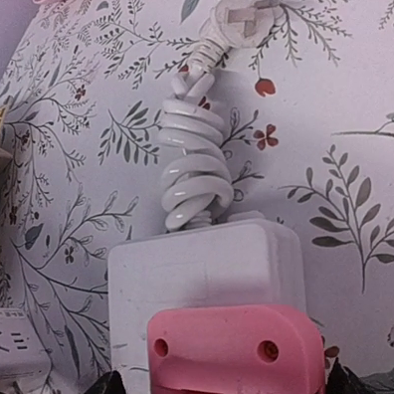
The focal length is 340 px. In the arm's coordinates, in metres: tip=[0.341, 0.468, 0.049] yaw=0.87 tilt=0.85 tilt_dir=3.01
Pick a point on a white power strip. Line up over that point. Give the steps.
White power strip: at (201, 267)
Going straight down, the gripper lands at: (226, 388)
Offset right in the picture: about -0.013 m
Offset up in the picture: about 0.039 m
Picture right, in the arm's axes = (cos(yaw), sin(yaw)) = (cos(0.87), sin(0.87)) = (0.645, 0.764)
Picture up, in the arm's axes = (-sin(yaw), cos(yaw)) = (-0.764, 0.645)
Move = offset right * picture right + offset up * picture up = -0.013 * (0.645, 0.764) + 0.039 * (-0.764, 0.645) = (-0.038, 0.015) m
Goal = tip + move = (0.341, 0.468) + (-0.038, 0.015) = (0.303, 0.483) m
Length of the move = sqrt((-0.038)^2 + 0.015^2) = 0.041 m
Lined up to begin with (within 0.02 m)? 0.041 >= 0.02, so no
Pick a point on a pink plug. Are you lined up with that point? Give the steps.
Pink plug: at (235, 386)
Going straight down, the gripper lands at: (226, 388)
Offset right in the picture: about 0.007 m
Offset up in the picture: about 0.004 m
Picture right, in the arm's axes = (cos(yaw), sin(yaw)) = (cos(0.87), sin(0.87)) = (0.645, 0.764)
Picture up, in the arm's axes = (-sin(yaw), cos(yaw)) = (-0.764, 0.645)
Move = offset right * picture right + offset up * picture up = 0.007 * (0.645, 0.764) + 0.004 * (-0.764, 0.645) = (0.001, 0.008) m
Goal = tip + move = (0.341, 0.468) + (0.001, 0.008) = (0.342, 0.476) m
Length of the move = sqrt(0.001^2 + 0.008^2) = 0.008 m
Lined up (within 0.02 m)? 0.008 < 0.02, so yes
